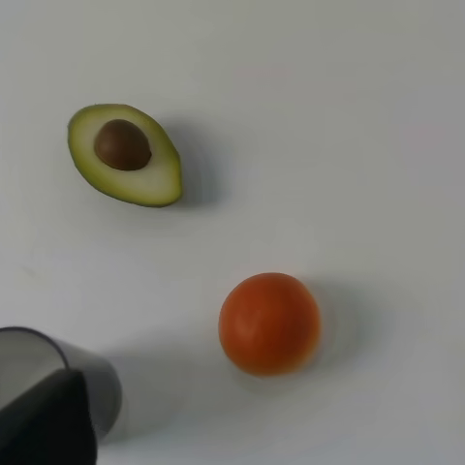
The gripper's remaining advance to be level with the grey translucent cup is 18.8 centimeters.
Among the orange-red round fruit and the halved avocado, the end effector's fingertips are closer to the orange-red round fruit.
